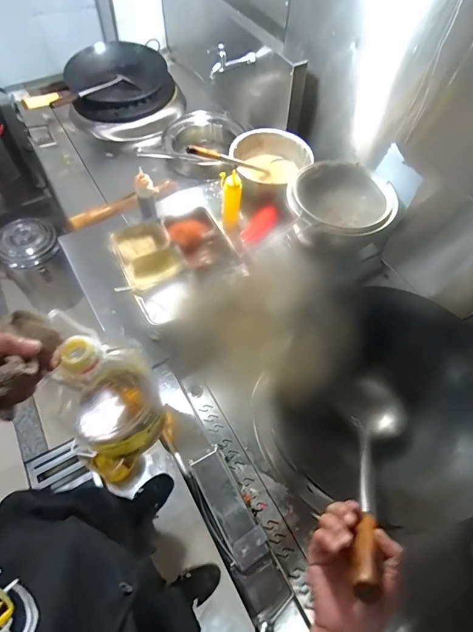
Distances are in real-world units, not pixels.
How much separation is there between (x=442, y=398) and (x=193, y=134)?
3.779ft

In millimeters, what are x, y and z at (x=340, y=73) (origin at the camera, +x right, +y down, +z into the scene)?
(304, -708, 1050)

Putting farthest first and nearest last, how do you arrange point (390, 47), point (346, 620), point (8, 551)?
point (390, 47), point (346, 620), point (8, 551)

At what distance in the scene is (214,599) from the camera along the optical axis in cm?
119.4

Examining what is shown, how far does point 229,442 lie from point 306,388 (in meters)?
0.21

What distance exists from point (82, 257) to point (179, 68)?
991 millimetres

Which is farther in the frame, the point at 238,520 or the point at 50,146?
the point at 50,146

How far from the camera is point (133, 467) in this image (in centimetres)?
141.4

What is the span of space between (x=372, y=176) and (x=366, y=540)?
0.89 metres

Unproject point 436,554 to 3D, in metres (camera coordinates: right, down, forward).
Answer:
(0.410, 0.490, 0.736)

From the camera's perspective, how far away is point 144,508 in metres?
1.24

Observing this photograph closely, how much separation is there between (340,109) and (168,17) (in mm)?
914

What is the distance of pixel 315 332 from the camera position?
82.6 centimetres

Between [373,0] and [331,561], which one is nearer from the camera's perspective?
[331,561]

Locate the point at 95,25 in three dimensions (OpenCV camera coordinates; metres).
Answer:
(-0.607, -1.245, 1.540)

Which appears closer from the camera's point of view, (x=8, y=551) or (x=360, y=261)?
(x=8, y=551)

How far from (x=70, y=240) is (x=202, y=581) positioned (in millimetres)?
1189

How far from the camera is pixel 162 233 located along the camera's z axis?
1018 mm

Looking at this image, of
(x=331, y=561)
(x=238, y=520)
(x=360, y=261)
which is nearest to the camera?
(x=331, y=561)

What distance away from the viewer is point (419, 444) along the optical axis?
0.71m

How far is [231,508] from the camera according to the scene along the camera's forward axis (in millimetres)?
664

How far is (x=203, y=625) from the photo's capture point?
115.2cm

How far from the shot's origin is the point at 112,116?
4.199 feet
